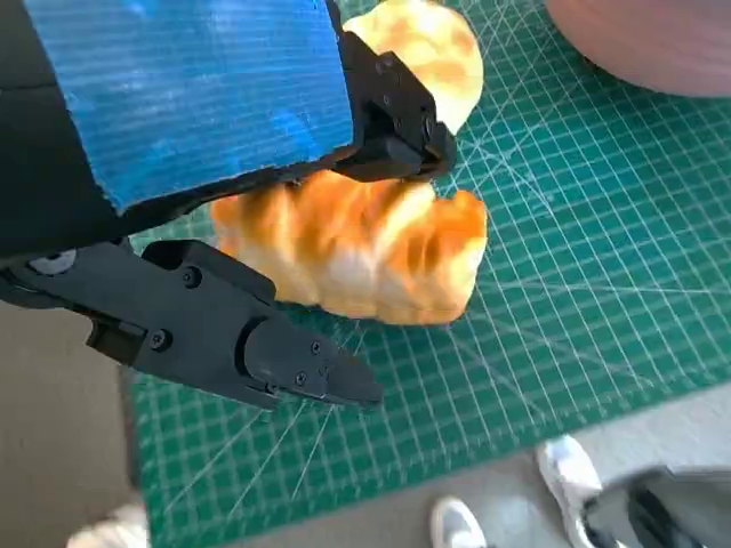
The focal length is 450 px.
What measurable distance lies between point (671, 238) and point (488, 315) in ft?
0.32

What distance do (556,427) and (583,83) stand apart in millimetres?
185

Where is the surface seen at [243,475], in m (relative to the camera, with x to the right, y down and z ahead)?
(-0.052, 0.085, 0.191)

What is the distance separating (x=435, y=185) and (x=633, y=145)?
0.11 metres

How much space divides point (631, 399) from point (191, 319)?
187 millimetres

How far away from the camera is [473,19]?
268 millimetres

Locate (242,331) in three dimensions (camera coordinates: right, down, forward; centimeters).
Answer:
(-2.6, 1.2, 9.4)

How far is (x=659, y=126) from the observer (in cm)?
23.5

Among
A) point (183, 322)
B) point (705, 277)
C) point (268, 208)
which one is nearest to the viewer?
point (183, 322)

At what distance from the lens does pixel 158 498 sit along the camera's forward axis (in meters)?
0.19

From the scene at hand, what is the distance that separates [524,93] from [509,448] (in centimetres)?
18.6

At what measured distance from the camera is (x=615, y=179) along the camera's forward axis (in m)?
0.23

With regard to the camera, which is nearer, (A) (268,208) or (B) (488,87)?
(A) (268,208)

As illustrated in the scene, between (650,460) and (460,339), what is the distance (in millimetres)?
90

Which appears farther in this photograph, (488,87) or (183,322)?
(488,87)

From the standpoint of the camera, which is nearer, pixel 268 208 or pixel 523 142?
pixel 268 208

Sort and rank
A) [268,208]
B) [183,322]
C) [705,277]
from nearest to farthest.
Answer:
1. [183,322]
2. [268,208]
3. [705,277]

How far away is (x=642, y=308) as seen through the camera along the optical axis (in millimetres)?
203

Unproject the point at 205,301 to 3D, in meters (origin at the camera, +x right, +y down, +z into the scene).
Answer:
(-0.031, 0.005, 0.088)

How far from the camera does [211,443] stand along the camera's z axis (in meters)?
0.20

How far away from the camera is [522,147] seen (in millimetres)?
236

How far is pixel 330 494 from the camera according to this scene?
18.6 cm

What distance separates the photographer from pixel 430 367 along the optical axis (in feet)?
0.66
